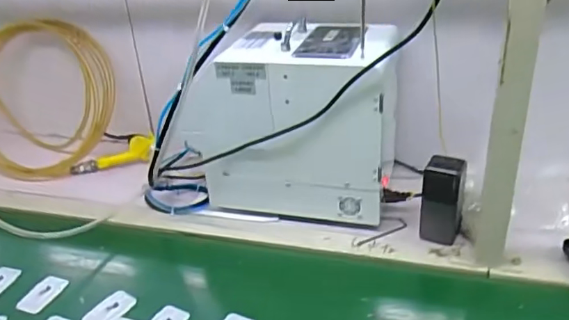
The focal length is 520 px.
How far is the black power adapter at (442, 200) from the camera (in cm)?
79.1
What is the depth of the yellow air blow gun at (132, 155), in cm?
106.9
